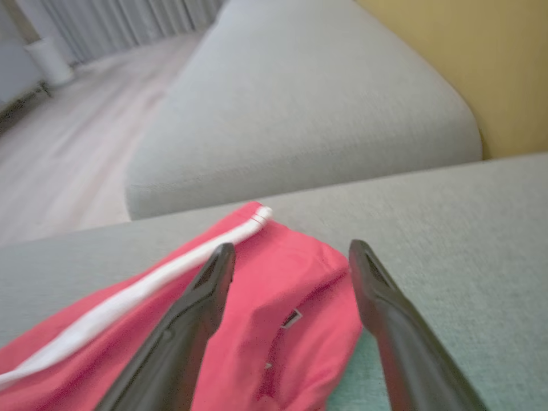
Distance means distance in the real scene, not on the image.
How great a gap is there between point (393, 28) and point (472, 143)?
0.492 meters

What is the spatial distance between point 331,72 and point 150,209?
369mm

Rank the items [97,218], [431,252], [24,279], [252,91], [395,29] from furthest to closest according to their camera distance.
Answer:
1. [97,218]
2. [395,29]
3. [252,91]
4. [24,279]
5. [431,252]

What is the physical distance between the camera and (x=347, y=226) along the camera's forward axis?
221 mm

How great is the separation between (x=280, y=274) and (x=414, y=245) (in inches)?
3.80

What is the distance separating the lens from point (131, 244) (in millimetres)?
272

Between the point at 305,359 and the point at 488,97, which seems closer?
the point at 305,359

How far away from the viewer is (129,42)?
10.551 feet

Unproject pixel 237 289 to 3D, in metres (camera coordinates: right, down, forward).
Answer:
(-0.023, 0.054, 0.177)

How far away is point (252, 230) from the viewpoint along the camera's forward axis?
0.703ft

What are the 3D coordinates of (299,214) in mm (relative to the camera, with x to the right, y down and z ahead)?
(22, 9, 247)

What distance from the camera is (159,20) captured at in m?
3.089

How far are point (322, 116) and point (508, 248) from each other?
295mm

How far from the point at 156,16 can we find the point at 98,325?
3.692 meters

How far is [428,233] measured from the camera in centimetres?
19.6

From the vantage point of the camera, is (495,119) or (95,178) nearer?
(495,119)

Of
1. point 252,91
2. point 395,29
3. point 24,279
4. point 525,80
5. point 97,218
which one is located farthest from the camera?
point 97,218

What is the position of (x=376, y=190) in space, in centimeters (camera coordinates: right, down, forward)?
(9.2, -1.3, 25.2)

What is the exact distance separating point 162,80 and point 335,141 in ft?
6.553

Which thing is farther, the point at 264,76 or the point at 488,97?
the point at 264,76

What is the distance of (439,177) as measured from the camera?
9.76 inches

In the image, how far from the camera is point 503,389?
117 mm

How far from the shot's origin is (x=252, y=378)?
0.419 feet
